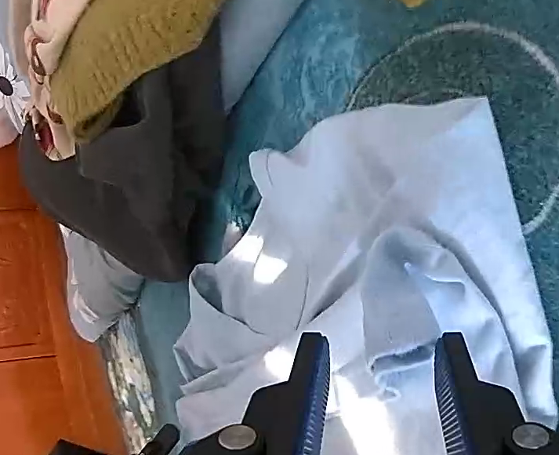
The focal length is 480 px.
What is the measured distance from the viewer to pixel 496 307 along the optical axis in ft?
0.458

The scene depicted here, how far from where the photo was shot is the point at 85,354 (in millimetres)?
1086

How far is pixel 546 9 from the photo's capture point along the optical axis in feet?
0.410

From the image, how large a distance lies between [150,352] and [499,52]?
0.620 m

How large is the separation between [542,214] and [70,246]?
0.770 metres

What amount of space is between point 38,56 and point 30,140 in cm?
15.5

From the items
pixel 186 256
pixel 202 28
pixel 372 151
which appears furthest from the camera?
pixel 186 256

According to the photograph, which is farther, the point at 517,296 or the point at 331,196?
the point at 331,196

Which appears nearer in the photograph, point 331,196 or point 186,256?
point 331,196

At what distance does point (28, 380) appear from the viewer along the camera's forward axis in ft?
3.308

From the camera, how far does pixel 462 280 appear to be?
142 millimetres

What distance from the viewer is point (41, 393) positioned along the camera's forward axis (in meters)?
1.010

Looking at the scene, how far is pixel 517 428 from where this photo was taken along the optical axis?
0.242 ft

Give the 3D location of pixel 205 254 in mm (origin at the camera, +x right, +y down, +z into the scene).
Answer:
(-62, 22, 400)

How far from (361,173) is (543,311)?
0.299 ft

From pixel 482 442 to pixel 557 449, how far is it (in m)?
0.014

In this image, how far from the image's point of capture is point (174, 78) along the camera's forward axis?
265 millimetres

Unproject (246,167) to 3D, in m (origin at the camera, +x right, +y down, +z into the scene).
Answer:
(-0.023, -0.040, 0.323)

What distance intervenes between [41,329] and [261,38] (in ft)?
3.434

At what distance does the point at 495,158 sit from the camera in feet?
0.479

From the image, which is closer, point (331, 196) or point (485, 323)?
point (485, 323)

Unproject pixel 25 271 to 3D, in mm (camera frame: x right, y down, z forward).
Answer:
(-647, 109, 1097)

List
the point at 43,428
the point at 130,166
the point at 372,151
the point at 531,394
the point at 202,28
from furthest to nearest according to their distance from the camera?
the point at 43,428, the point at 130,166, the point at 202,28, the point at 372,151, the point at 531,394
